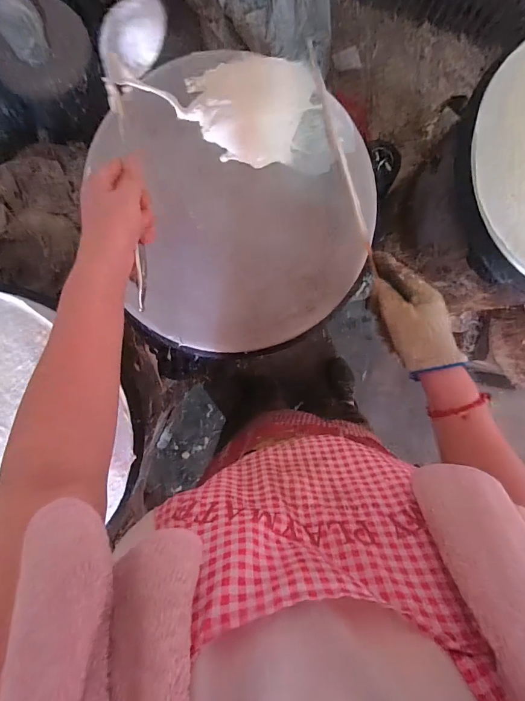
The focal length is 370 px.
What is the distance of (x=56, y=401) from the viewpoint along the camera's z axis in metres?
0.32

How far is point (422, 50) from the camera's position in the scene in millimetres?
1401

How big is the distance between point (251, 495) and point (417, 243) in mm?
600

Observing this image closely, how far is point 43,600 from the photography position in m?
0.16

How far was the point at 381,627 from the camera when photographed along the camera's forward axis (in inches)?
7.47

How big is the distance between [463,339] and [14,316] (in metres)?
1.23

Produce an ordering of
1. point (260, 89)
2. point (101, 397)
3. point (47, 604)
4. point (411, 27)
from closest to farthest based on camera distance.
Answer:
point (47, 604) → point (101, 397) → point (260, 89) → point (411, 27)

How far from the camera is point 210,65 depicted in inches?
19.22

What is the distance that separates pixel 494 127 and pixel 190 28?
1157 millimetres

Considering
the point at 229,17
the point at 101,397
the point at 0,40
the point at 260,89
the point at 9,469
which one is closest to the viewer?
the point at 9,469

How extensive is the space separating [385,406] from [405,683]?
1.25 metres

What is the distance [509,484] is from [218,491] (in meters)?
0.29

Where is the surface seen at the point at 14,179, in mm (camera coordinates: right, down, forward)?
(-730, -502, 1083)

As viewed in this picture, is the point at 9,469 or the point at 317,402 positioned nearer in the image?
the point at 9,469

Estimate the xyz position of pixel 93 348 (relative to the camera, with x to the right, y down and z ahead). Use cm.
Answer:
(-15.4, -0.2, 33.5)

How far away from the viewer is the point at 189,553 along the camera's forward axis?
19.6 centimetres

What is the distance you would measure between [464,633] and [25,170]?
1.40 meters

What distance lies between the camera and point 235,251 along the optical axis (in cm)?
49.2

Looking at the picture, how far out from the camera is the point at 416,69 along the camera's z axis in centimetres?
140.7

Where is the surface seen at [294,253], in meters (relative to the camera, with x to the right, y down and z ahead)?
(0.042, -0.129, 0.488)

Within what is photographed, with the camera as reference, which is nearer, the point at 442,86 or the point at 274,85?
the point at 274,85

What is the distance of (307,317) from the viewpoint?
1.625 feet

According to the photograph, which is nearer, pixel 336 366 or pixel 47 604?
pixel 47 604
